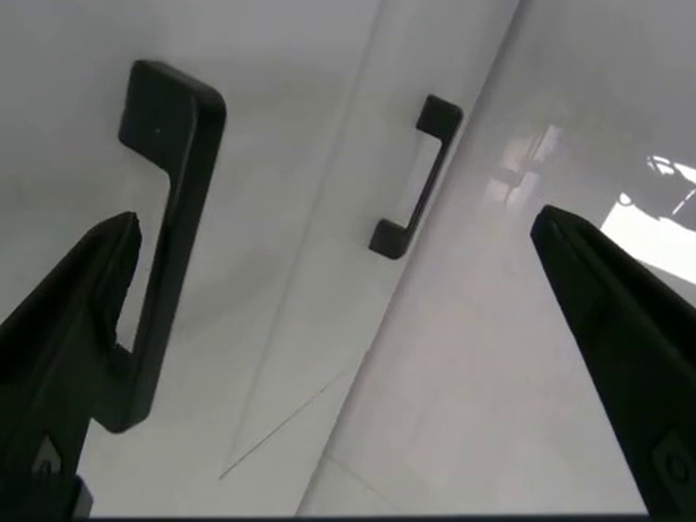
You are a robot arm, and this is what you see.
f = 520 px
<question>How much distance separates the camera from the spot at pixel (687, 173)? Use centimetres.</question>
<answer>44.2 centimetres</answer>
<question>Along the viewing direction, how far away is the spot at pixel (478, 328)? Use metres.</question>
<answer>0.542 metres</answer>
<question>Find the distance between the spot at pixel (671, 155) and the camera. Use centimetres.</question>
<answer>44.3 centimetres</answer>
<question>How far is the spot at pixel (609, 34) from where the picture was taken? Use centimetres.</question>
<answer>44.2 centimetres</answer>
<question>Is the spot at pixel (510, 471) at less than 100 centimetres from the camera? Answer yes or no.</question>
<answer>Yes</answer>
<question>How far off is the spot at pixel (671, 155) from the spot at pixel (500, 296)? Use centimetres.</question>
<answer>18.2 centimetres</answer>
